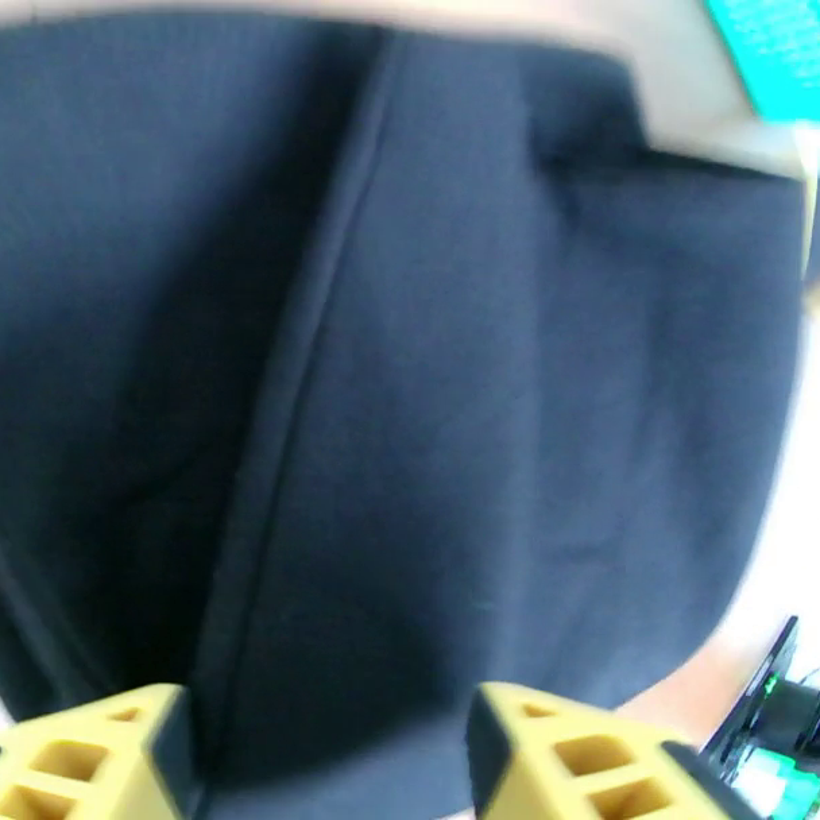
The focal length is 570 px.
end effector line-up move for the black cloth located at (x=364, y=379) (centimeters) ... 0.2 to the right; 4.7 up
fingers to the black cloth located at (x=364, y=379) forward along the approach axis (centimeters) ... 3.1
